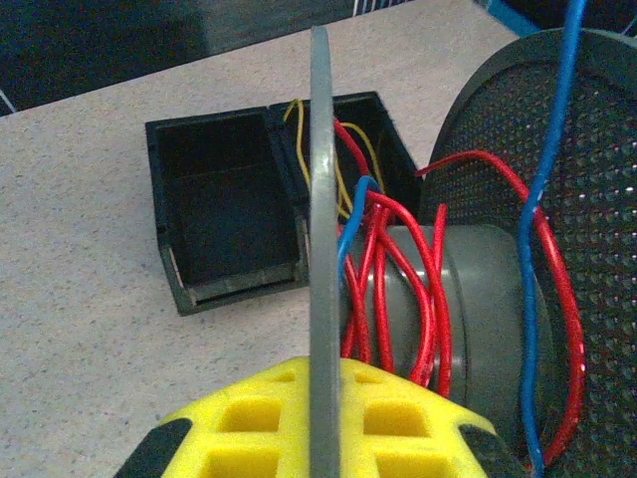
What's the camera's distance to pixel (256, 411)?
72 mm
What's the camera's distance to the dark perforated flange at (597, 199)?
89 mm
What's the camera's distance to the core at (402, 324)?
101 mm
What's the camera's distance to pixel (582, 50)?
88 mm
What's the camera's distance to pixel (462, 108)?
151 mm
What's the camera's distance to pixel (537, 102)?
108 mm
